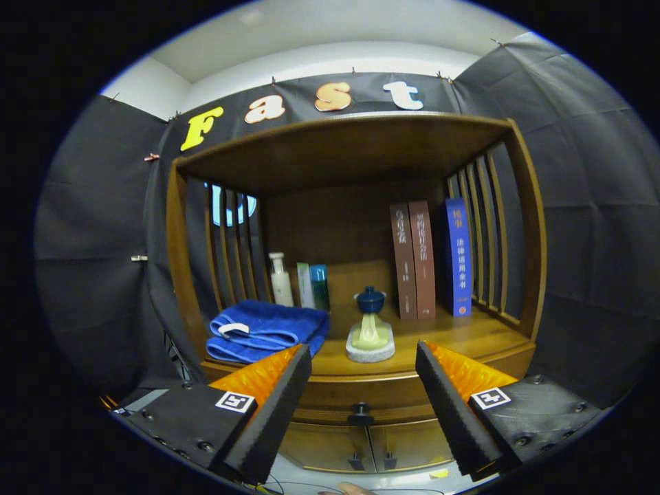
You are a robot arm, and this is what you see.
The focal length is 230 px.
How far off is the countertop @ (x=467, y=337) from whoever took this picture?
Answer:
28.3 centimetres
How far back from the lens is the small blue-topped ornament @ (x=370, y=326)?
Answer:
30.4 centimetres
What is the distance between the camera and the folded blue towel @ (x=265, y=330)?
Answer:
31.7 centimetres
